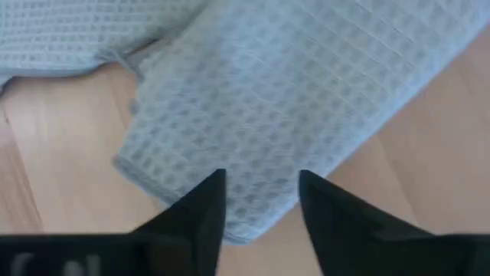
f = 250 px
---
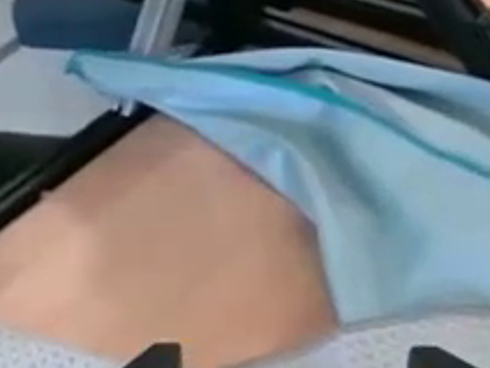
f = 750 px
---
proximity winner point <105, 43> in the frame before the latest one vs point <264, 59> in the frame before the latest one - point <264, 59> in the frame before the latest one
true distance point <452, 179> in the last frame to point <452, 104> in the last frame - 5.8 centimetres
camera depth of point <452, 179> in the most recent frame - 39.9 centimetres
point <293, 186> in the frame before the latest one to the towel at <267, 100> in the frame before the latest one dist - 4.8 centimetres
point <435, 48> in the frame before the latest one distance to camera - 11.8 centimetres
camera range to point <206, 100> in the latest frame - 50.4 centimetres
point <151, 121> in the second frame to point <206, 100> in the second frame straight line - 5.3 centimetres
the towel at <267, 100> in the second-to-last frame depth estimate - 13.4 centimetres
